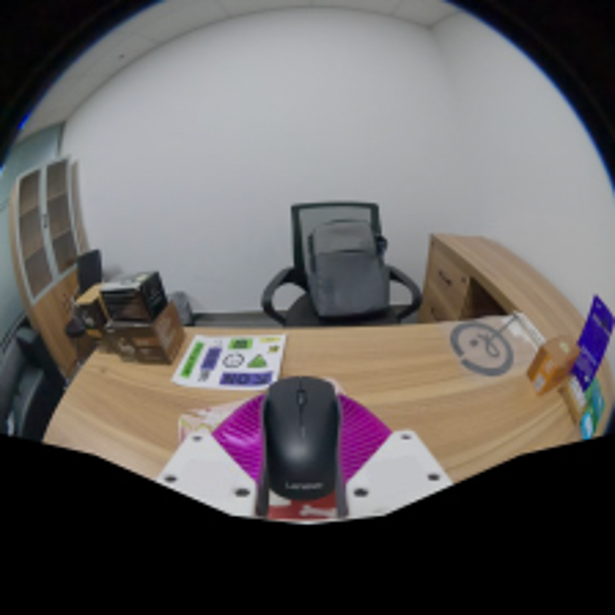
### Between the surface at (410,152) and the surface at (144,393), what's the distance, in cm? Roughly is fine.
Approximately 168 cm.

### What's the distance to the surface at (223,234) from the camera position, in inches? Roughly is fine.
60 in, roughly.

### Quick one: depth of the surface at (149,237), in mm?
1528 mm from the camera.

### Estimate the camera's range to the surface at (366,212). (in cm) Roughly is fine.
It's 106 cm away.

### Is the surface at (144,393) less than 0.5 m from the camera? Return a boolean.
True

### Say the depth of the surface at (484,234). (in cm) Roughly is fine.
Its depth is about 132 cm.

